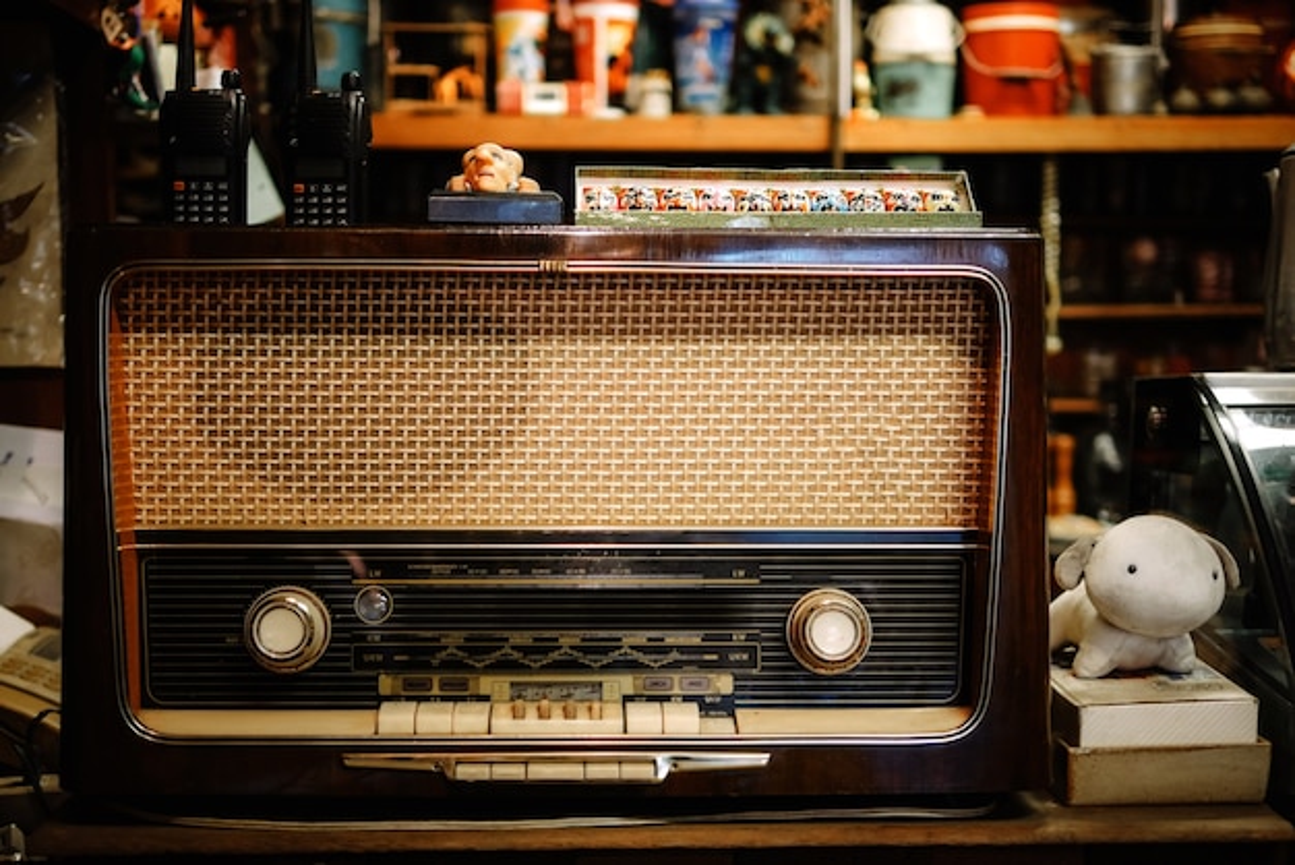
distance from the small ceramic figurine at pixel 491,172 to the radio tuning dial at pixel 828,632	0.36m
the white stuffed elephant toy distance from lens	1.28m
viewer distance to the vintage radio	1.25m
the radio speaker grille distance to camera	1.25m
